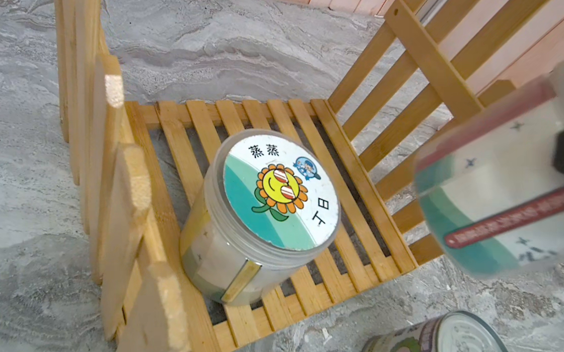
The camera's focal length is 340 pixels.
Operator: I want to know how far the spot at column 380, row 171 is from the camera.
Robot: approx. 43.1 centimetres
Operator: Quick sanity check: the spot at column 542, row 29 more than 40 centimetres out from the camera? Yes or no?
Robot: yes
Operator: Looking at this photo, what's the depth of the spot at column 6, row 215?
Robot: approx. 21.6 centimetres
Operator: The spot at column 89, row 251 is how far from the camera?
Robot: approx. 22.7 centimetres
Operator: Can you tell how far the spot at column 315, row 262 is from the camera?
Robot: approx. 28.6 centimetres
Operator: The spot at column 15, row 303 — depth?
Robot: approx. 19.4 centimetres
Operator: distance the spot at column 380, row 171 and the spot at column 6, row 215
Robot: approx. 37.7 centimetres
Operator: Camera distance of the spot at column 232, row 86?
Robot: approx. 39.0 centimetres
